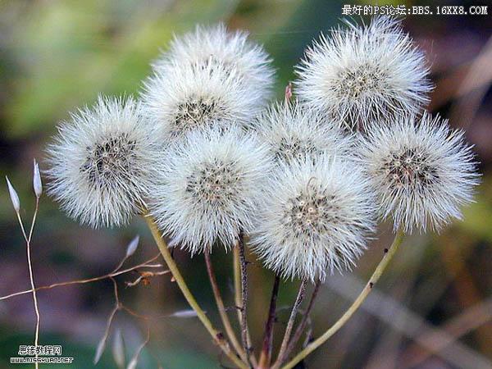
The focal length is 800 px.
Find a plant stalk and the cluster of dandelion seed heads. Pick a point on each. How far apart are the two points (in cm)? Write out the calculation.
Plant stalk: at (223, 308), depth ≈ 15.6 cm
Cluster of dandelion seed heads: at (271, 148), depth ≈ 15.0 cm
Difference in the image plane ≈ 3.2 cm
Depth difference = 15.6 - 15.0 = 0.6 cm
Distance = √(difference in the image plane² + depth difference²) = √(3.2² + 0.6²) = 3.3 cm
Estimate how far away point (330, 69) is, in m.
0.155
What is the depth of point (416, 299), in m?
0.189
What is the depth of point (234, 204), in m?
0.140
